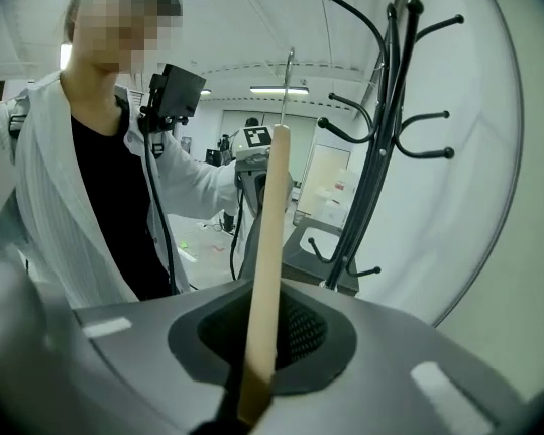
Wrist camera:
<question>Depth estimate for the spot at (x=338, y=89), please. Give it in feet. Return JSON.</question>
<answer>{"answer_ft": 7.6}</answer>
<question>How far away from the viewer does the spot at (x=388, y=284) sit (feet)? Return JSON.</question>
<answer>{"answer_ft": 1.7}</answer>
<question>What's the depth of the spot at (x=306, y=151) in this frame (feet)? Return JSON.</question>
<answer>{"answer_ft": 12.8}</answer>
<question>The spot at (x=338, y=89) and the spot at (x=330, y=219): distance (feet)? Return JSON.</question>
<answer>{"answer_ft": 8.9}</answer>
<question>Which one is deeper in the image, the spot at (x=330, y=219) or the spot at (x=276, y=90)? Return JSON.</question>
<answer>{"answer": "spot at (x=276, y=90)"}</answer>
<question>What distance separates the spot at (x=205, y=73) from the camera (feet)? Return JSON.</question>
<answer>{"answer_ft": 7.8}</answer>
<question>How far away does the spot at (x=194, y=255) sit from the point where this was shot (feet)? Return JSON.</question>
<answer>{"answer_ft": 5.7}</answer>
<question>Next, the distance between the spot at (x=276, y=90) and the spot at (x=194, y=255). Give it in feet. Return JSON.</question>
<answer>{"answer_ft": 10.1}</answer>
